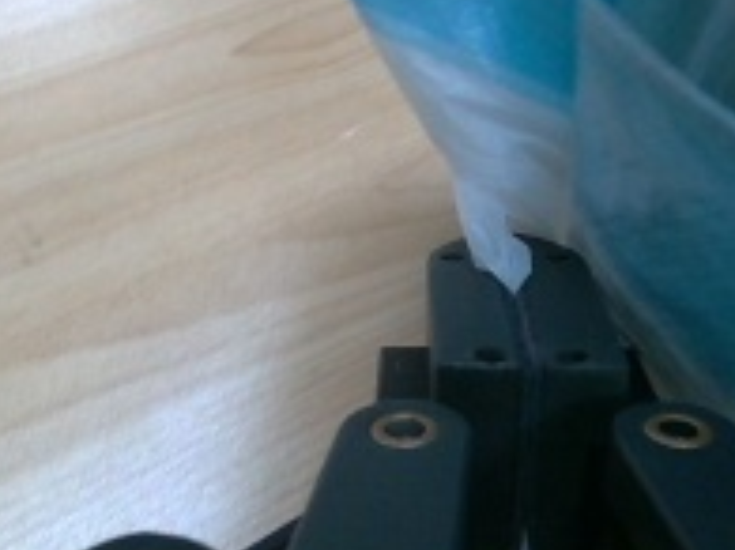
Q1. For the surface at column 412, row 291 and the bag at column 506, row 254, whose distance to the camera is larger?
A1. the surface at column 412, row 291

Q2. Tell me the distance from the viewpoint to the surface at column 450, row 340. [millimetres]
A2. ~90 mm

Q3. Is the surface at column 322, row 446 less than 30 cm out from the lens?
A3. yes

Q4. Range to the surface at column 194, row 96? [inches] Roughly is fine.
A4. ~9 in

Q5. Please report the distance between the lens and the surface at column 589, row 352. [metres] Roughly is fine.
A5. ~0.09 m

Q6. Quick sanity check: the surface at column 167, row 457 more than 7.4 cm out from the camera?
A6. yes

